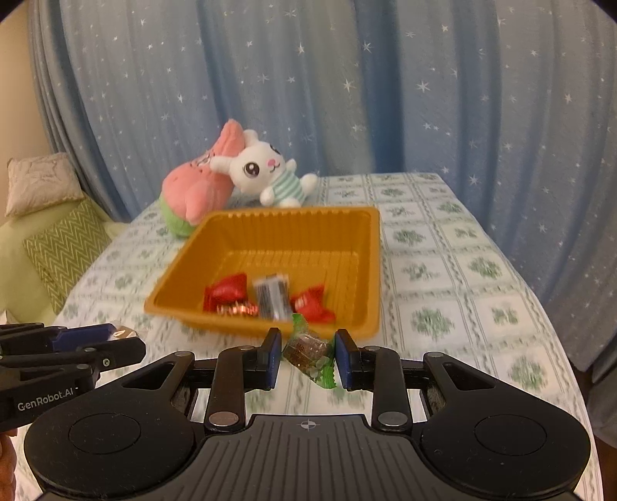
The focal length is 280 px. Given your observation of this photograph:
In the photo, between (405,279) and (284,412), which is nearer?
(284,412)

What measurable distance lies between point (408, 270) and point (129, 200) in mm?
1298

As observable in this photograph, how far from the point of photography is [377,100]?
1.974 feet

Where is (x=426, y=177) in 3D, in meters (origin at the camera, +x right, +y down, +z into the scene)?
(0.277, -0.208, 0.614)

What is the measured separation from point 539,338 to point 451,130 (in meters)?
0.531

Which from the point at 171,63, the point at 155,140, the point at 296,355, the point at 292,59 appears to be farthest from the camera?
the point at 155,140

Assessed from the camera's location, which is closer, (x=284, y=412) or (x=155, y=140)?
(x=284, y=412)

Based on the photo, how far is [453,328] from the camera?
0.973ft

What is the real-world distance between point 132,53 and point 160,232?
71.8 centimetres

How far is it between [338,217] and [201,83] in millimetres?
683

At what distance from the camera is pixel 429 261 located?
38.7 centimetres

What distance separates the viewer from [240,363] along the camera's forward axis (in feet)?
0.277

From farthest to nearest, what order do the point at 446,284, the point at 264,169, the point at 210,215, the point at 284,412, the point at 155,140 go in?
1. the point at 155,140
2. the point at 264,169
3. the point at 210,215
4. the point at 446,284
5. the point at 284,412

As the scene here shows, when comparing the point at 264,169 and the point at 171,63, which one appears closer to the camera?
the point at 264,169

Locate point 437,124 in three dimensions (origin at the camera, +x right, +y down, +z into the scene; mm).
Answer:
(313, -344, 586)

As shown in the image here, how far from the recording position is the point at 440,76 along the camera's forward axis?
19.70 inches

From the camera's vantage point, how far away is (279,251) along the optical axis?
17.48 inches

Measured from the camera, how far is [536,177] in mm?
545

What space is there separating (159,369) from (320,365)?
0.236 feet

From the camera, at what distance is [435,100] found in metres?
0.551

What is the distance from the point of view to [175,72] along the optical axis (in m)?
0.675

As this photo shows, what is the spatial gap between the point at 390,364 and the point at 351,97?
616 millimetres

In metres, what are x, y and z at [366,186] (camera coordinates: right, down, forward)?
(0.128, -0.175, 0.607)
